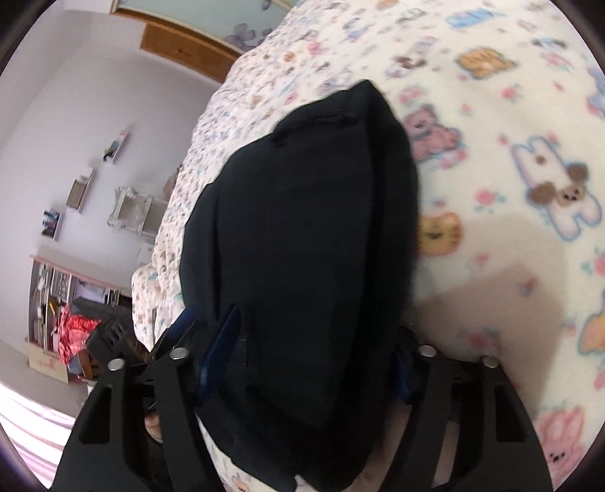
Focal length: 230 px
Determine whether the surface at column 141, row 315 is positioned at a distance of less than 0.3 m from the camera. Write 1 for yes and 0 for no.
0
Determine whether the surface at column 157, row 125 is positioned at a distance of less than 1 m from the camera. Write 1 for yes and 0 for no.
0
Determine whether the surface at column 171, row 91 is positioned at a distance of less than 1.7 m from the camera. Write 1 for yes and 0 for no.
0
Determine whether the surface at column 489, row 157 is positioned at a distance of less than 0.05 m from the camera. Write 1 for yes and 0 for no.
0
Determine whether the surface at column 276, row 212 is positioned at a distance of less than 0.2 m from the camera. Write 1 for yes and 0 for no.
1
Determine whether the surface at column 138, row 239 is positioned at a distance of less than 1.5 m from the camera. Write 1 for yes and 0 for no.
0
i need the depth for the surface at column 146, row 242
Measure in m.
2.05
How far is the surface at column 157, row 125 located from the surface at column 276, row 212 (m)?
3.03
